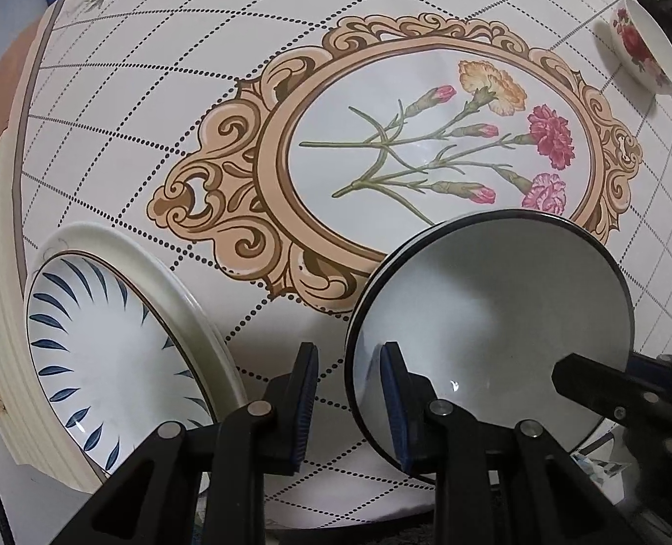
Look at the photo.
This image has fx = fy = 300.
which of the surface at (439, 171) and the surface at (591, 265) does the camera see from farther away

surface at (439, 171)

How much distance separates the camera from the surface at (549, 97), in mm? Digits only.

145

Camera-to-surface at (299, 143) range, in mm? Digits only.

156

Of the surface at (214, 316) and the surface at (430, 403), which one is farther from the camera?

surface at (214, 316)

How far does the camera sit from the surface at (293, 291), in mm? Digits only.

167

